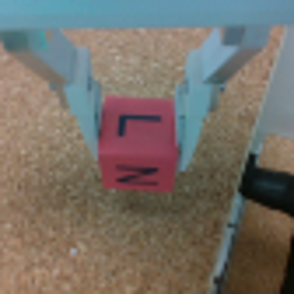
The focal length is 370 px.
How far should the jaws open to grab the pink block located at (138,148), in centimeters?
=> 3.5
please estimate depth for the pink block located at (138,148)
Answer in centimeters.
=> 17.3
